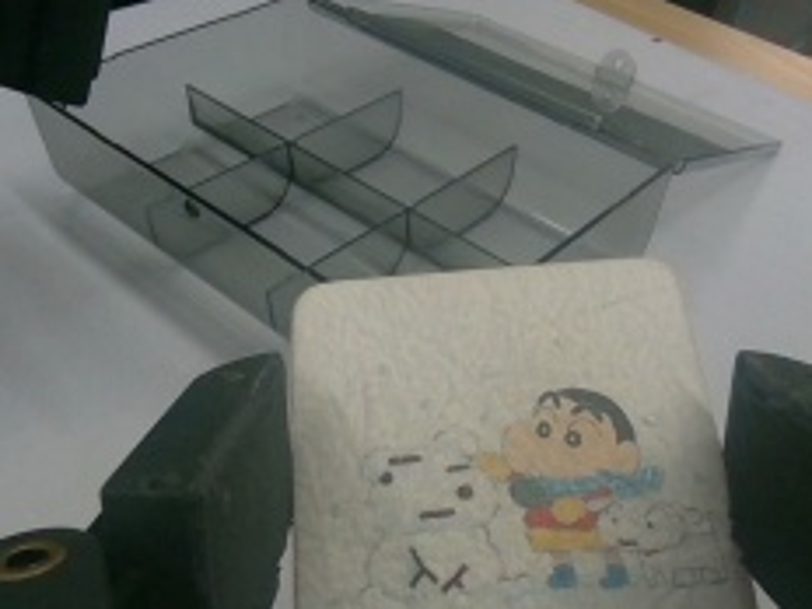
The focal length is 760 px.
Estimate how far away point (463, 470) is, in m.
0.089
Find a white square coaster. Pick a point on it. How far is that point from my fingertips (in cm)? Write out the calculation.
Where the fingertips would meet: at (513, 460), depth ≈ 11.2 cm
White square coaster: at (512, 547), depth ≈ 8.5 cm
Ahead = object depth − fingertip depth = 8.5 − 11.2 = -2.7 cm
Right of the fingertips ≈ -0.2 cm
Down from the fingertips ≈ 0.8 cm
Distance = √(ahead² + right² + down²) = √((-2.7)² + (-0.2)² + 0.8²) = 2.8 cm
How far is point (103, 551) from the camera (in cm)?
6.5
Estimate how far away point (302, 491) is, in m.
0.090
